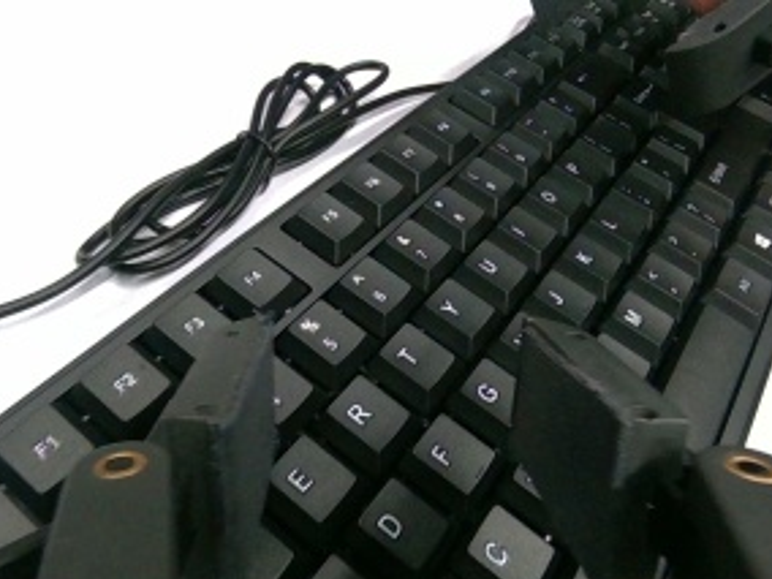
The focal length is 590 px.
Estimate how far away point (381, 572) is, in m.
0.11
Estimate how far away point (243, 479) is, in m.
0.08
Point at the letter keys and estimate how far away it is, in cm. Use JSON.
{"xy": [365, 417], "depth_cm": 12.5}
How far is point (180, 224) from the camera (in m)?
0.16
